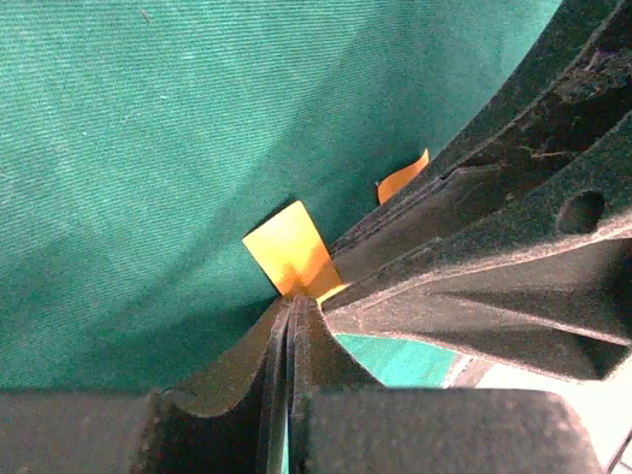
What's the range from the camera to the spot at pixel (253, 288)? 13.3 cm
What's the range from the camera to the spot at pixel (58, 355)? 9.9 cm
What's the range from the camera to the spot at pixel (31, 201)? 8.3 cm
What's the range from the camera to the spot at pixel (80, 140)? 8.4 cm
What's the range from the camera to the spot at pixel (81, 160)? 8.6 cm
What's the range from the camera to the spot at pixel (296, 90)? 11.4 cm
